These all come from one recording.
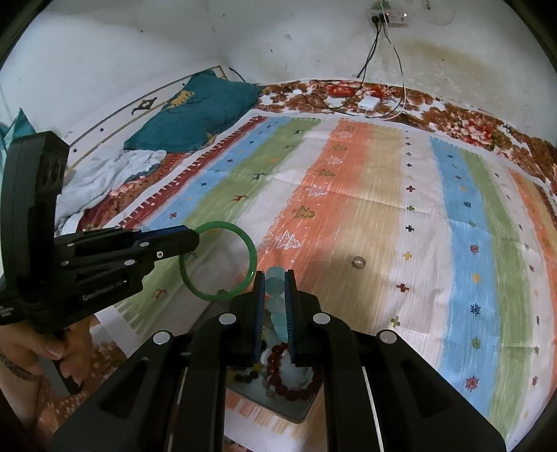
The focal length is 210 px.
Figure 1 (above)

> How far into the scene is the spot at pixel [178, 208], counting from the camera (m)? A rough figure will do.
~0.45 m.
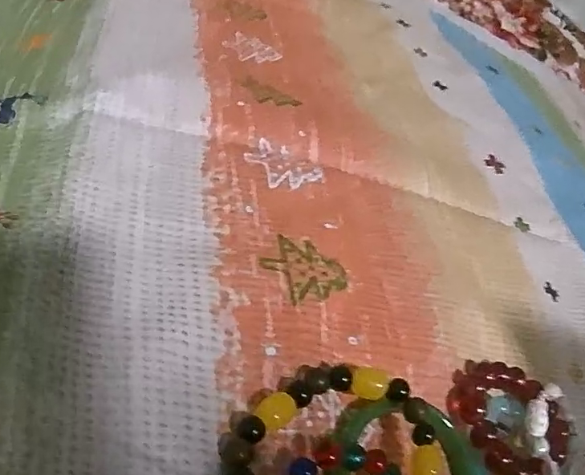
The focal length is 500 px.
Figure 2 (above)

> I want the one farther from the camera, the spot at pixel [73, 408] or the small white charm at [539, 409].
The small white charm at [539, 409].
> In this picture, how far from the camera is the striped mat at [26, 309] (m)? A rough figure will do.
~0.15 m.
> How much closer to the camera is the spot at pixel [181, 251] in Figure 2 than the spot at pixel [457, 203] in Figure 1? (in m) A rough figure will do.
0.14 m.
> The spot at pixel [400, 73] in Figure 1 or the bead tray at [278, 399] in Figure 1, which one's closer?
The bead tray at [278, 399] in Figure 1.
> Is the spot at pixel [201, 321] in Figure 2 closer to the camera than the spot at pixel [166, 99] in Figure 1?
Yep.
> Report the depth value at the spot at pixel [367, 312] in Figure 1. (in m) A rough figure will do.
~0.24 m.
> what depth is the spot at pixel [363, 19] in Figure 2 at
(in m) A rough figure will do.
~0.48 m.
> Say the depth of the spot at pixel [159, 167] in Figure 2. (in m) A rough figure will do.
~0.22 m.
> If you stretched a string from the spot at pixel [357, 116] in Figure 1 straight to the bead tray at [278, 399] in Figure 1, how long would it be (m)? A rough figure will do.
~0.83 m.
